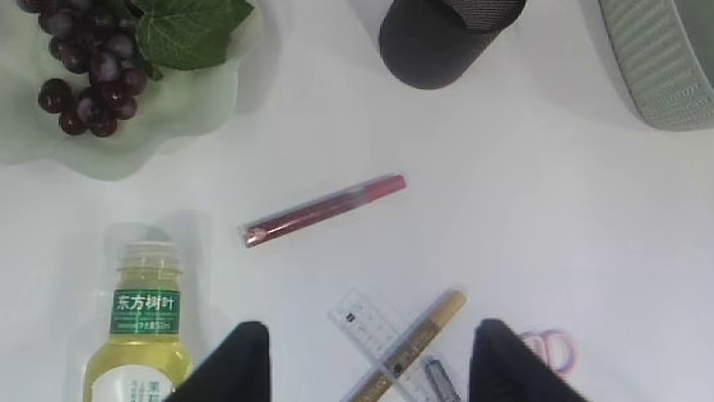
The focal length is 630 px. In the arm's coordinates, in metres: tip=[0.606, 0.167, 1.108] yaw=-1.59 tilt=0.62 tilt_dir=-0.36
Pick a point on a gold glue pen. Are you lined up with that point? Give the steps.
Gold glue pen: at (443, 313)
Going straight down, the gripper lands at: (252, 342)
Gap right in the image ≈ 0.141 m
Gap up in the image ≈ 0.023 m
Image right, in the arm's axes = (cos(yaw), sin(yaw)) = (cos(-1.59), sin(-1.59)) = (-0.019, -1.000)
Image up, in the arm's axes = (-sin(yaw), cos(yaw)) = (1.000, -0.019)
Move = gap right × image right + gap up × image up = 0.141 × (-0.019, -1.000) + 0.023 × (1.000, -0.019) = (0.020, -0.141) m
New position = tip + move = (0.606, 0.167) + (0.020, -0.141) = (0.626, 0.026) m
Length of the move = √(0.020² + (-0.141)²) = 0.142 m
Lined up (within 0.02 m)? 0.142 ≥ 0.02, so no
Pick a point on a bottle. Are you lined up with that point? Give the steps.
Bottle: at (137, 360)
Going straight down, the gripper lands at: (252, 342)
Gap right in the image ≈ -0.070 m
Gap up in the image ≈ -0.009 m
Image right, in the arm's axes = (cos(yaw), sin(yaw)) = (cos(-1.59), sin(-1.59)) = (-0.019, -1.000)
Image up, in the arm's axes = (-sin(yaw), cos(yaw)) = (1.000, -0.019)
Move = gap right × image right + gap up × image up = -0.070 × (-0.019, -1.000) + (-0.009) × (1.000, -0.019) = (-0.008, 0.070) m
New position = tip + move = (0.606, 0.167) + (-0.008, 0.070) = (0.598, 0.237) m
Length of the move = √((-0.008)² + 0.070²) = 0.070 m
Lined up (within 0.02 m)? 0.070 ≥ 0.02, so no
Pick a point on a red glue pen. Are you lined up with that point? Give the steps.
Red glue pen: at (323, 207)
Going straight down, the gripper lands at: (252, 342)
Gap right in the image ≈ 0.047 m
Gap up in the image ≈ 0.099 m
Image right, in the arm's axes = (cos(yaw), sin(yaw)) = (cos(-1.59), sin(-1.59)) = (-0.019, -1.000)
Image up, in the arm's axes = (-sin(yaw), cos(yaw)) = (1.000, -0.019)
Move = gap right × image right + gap up × image up = 0.047 × (-0.019, -1.000) + 0.099 × (1.000, -0.019) = (0.098, -0.049) m
New position = tip + move = (0.606, 0.167) + (0.098, -0.049) = (0.704, 0.118) m
Length of the move = √(0.098² + (-0.049)²) = 0.110 m
Lined up (within 0.02 m)? 0.110 ≥ 0.02, so no
